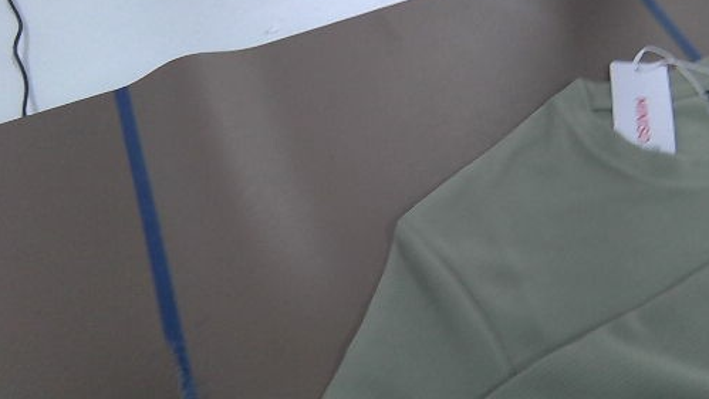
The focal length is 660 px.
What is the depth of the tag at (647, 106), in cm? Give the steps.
Physical size ≈ 4.3 cm
Edges: (612, 109), (673, 105)
Size in pixels = √((673 - 612)² + (109 - 105)²) = 61 px
Depth = focal length · physical size / size in pixels = 660 · 4.3 / 61 = 46.5 cm
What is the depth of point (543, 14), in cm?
51.5
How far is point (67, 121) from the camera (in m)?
0.46
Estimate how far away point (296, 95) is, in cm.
47.0
